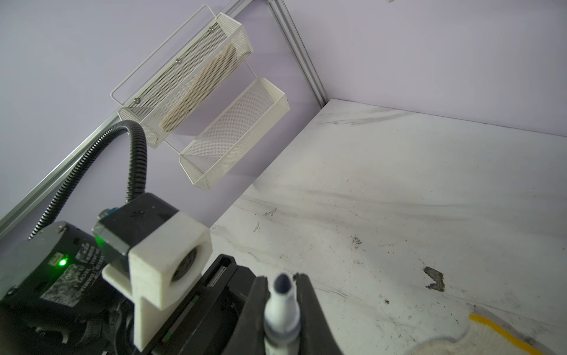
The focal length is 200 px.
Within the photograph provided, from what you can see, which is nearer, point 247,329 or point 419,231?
point 247,329

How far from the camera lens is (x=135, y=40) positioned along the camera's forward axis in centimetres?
47.6

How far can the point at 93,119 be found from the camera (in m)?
0.494

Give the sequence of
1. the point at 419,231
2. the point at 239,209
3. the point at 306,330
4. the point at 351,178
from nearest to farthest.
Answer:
the point at 306,330, the point at 419,231, the point at 351,178, the point at 239,209

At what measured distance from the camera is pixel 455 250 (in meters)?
0.286

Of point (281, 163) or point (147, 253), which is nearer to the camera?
point (147, 253)

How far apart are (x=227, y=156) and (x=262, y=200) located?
0.175 m

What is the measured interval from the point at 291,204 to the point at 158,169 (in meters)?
0.411

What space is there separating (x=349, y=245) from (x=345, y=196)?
0.104 meters

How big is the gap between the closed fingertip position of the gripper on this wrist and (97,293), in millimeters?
145

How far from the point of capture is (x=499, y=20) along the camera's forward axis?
260 millimetres

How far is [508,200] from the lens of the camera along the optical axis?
0.930ft

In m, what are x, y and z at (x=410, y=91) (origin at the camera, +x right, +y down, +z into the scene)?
(0.290, -0.167, 0.440)

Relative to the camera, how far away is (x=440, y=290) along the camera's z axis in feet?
0.888

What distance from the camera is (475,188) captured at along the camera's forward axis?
314 millimetres

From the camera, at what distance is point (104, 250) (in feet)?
0.290

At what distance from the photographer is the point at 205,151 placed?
603mm

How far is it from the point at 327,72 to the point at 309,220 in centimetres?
44.6

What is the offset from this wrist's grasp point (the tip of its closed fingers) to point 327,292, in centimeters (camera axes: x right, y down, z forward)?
(8.5, 15.0, 25.9)

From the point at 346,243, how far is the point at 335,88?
481mm

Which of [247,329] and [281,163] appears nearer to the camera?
[247,329]

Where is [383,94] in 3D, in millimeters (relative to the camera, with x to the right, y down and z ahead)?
(266, -187, 511)

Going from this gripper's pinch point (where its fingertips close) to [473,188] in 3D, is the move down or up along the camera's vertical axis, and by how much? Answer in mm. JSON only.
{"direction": "up", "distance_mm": 25}

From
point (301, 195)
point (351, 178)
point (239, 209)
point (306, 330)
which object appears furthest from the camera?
point (239, 209)

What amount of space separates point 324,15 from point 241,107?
311 millimetres

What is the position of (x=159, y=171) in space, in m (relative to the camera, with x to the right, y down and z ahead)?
(-0.365, -0.002, 0.599)

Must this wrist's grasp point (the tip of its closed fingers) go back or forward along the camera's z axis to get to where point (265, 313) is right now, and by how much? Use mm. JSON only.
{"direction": "back", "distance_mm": 26}
